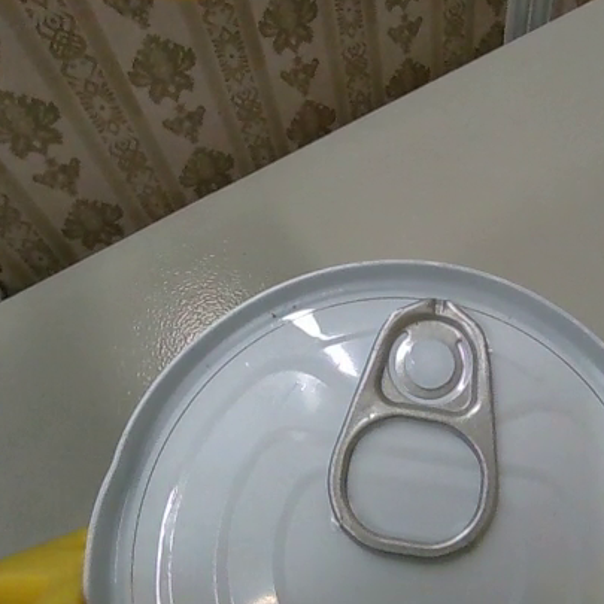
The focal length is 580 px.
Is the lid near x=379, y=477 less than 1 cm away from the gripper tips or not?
no
